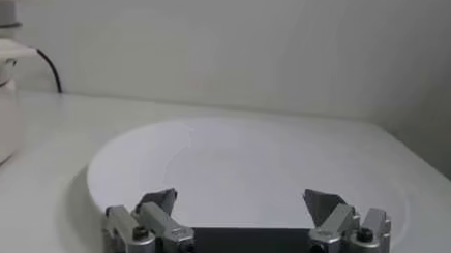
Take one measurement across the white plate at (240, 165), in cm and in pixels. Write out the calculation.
Actual size ≈ 31.1 cm
Edges: (93, 160), (397, 187)
Size in the image = √((397 − 93)² + (187 − 160)²) = 305 px
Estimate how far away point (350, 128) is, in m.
0.619
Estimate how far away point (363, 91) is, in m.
0.652
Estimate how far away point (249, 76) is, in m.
0.649
